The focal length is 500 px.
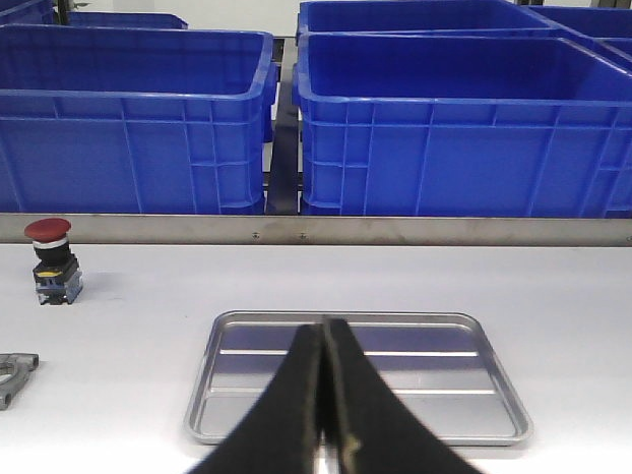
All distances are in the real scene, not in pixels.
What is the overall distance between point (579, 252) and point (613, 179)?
0.092 meters

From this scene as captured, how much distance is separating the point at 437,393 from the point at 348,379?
0.322m

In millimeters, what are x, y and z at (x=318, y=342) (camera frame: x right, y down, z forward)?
(1, 21, 101)

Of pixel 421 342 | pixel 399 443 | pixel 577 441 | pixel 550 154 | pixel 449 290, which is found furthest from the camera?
pixel 550 154

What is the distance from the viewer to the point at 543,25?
856 millimetres

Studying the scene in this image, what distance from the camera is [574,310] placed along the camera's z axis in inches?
19.36

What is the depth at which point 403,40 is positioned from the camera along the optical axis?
31.07 inches

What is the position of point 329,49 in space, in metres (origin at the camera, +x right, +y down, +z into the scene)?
(0.022, -0.299, 0.794)

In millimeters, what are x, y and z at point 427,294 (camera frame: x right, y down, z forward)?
(113, 58, 512)

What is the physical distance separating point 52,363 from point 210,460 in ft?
1.320

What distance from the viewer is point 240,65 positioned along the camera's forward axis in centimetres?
80.4

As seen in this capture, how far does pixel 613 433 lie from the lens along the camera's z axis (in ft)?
1.171

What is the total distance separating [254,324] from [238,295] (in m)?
0.058

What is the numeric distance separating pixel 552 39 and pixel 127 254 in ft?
2.329

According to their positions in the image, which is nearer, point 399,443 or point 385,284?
point 399,443

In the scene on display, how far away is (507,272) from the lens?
55.6 cm

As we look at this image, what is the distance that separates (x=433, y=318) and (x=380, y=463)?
414mm

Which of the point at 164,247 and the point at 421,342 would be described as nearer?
the point at 421,342

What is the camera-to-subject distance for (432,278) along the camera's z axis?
54.1 cm

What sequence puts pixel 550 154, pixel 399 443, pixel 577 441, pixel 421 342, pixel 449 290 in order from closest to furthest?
pixel 399 443
pixel 577 441
pixel 421 342
pixel 449 290
pixel 550 154

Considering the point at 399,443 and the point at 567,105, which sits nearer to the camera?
the point at 399,443

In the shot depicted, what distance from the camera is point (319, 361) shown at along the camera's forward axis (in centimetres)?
9.4

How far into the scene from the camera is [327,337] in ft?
0.343
